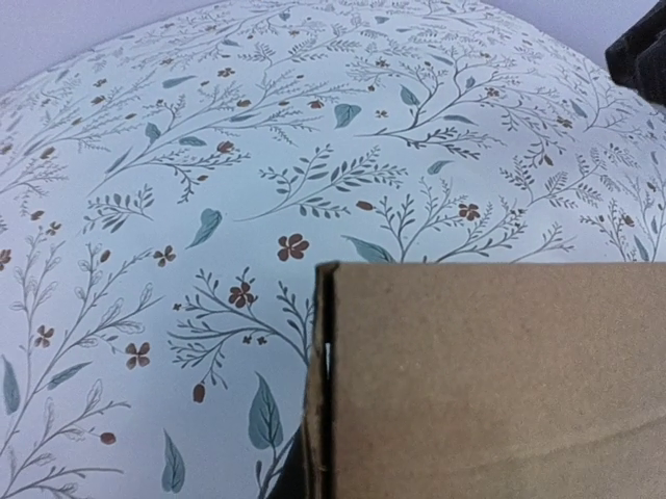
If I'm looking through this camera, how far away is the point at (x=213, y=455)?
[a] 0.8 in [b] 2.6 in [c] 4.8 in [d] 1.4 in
c

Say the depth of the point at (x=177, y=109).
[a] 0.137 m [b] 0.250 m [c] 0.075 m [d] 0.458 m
b

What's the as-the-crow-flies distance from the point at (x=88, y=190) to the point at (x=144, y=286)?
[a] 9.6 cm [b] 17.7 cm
a

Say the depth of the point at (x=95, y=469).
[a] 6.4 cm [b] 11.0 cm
b

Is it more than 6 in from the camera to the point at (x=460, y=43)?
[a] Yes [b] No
a

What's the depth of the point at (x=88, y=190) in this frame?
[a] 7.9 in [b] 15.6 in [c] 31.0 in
a

